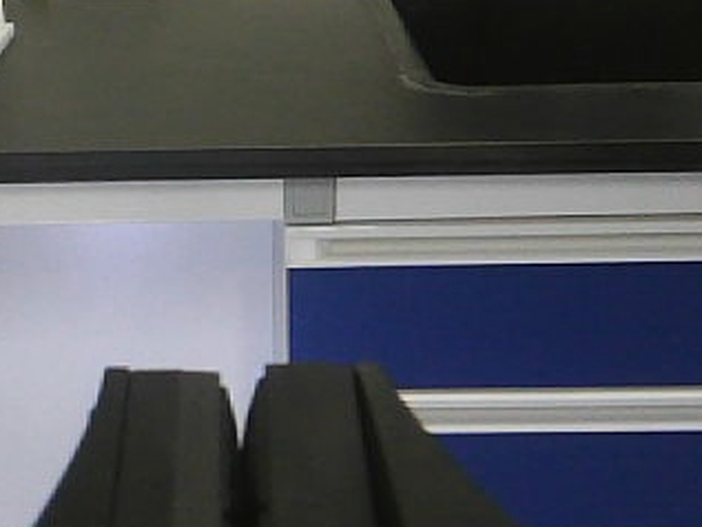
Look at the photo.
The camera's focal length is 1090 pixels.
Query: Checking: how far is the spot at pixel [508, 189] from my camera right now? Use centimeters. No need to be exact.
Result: Close to 79 centimetres.
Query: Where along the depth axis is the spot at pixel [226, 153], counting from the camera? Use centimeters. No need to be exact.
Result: I'd estimate 76 centimetres.
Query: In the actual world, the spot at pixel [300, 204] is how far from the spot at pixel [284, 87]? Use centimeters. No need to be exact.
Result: 14 centimetres
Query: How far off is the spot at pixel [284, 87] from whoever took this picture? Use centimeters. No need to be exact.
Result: Approximately 89 centimetres.
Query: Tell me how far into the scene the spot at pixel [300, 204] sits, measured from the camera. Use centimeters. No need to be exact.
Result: About 80 centimetres from the camera.
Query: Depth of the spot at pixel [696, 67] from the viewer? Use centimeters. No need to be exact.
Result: The camera is 130 centimetres from the spot at pixel [696, 67].
